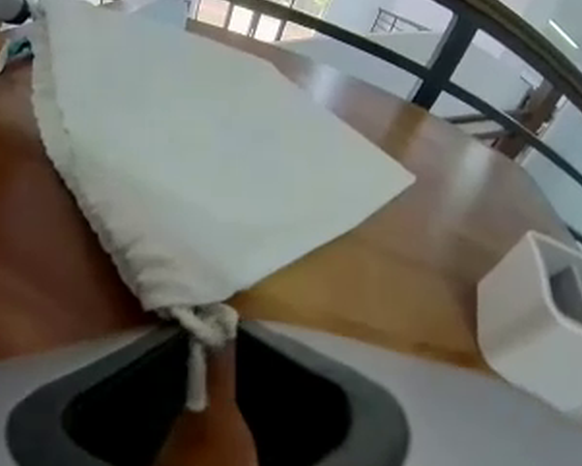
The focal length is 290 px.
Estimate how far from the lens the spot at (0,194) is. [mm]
around 107 mm
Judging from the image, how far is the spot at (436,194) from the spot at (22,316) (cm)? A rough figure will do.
around 36 cm
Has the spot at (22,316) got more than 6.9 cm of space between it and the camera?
yes
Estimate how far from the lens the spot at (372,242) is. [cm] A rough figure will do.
around 22 cm
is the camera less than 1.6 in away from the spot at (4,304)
no
